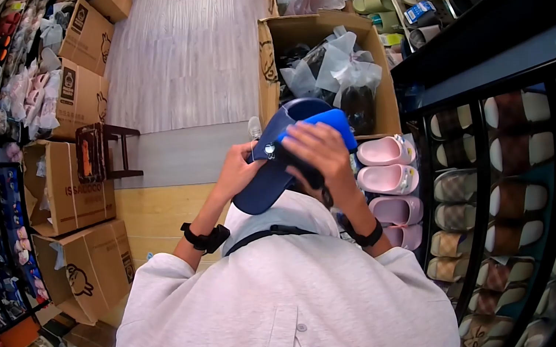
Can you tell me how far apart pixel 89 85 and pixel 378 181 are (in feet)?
6.399

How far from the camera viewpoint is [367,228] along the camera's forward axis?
41.8 cm

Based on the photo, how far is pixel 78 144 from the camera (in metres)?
1.000

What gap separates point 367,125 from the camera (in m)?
0.919

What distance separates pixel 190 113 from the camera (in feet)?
4.963

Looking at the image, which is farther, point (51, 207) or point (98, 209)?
point (98, 209)

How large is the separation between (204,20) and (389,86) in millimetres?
1601

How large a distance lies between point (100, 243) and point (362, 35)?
1997mm

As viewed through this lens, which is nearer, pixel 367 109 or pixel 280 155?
pixel 280 155

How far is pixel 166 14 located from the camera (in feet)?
4.853

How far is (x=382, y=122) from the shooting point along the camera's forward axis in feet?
2.811

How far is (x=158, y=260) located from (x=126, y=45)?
2.032m

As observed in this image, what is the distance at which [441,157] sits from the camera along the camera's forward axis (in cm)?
63.6

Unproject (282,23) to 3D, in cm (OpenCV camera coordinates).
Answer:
(3.0, -59.8, 76.1)

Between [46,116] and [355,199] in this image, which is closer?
[355,199]

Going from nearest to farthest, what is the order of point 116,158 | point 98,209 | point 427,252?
point 427,252
point 98,209
point 116,158

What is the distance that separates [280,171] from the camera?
1.445ft

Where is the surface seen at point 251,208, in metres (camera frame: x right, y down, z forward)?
(-0.056, 0.075, 0.481)

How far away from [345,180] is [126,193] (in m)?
1.743

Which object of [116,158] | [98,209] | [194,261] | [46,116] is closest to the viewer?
[194,261]

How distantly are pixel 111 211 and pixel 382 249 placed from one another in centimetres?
180.2

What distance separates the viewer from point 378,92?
857 millimetres

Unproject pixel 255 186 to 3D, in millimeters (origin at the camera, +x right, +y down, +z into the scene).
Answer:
(-44, 27, 451)
